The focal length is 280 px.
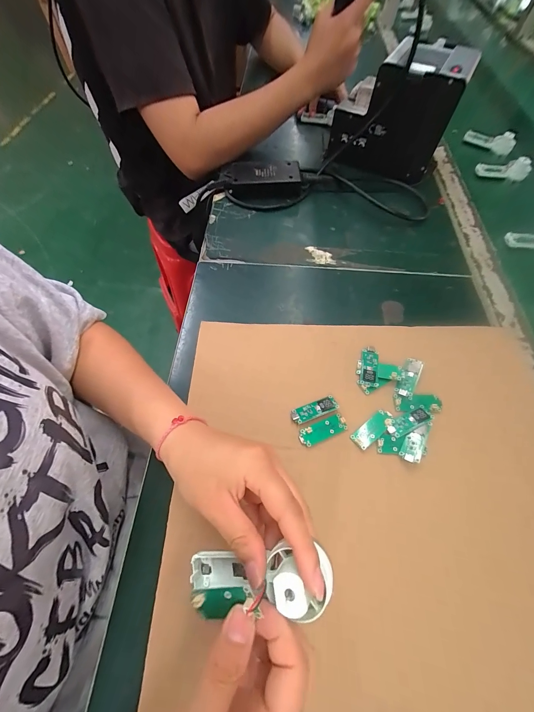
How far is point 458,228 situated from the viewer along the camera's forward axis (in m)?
0.451

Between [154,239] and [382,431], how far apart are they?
2.734 ft

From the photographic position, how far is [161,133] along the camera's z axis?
0.475m

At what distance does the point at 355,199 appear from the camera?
0.463 metres

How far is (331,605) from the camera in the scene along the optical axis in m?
0.238

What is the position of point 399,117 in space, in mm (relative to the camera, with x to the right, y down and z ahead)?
(206, -372, 437)

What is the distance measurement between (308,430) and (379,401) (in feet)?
0.287

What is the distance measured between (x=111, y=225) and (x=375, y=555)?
71.69 inches

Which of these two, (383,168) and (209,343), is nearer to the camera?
(209,343)

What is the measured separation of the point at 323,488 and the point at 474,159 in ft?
2.408

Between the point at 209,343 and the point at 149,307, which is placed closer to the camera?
the point at 209,343

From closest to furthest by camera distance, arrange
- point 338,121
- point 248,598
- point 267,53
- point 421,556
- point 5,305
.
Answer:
point 248,598
point 5,305
point 421,556
point 338,121
point 267,53

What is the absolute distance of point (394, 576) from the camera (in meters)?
0.257

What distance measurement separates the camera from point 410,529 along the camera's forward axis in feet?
0.900

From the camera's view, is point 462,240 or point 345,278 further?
point 462,240

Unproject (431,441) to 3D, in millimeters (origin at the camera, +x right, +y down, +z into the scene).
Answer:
(174, 91, 298)

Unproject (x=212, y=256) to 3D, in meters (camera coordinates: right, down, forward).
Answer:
(-0.079, -0.147, 0.412)

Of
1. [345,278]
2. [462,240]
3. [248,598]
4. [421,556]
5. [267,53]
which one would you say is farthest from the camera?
[267,53]

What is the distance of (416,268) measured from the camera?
0.412 m

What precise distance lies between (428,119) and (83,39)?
54.5 cm

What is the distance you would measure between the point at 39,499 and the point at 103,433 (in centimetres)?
12.6

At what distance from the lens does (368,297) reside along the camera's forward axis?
1.251 feet

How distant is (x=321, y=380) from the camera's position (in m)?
0.326
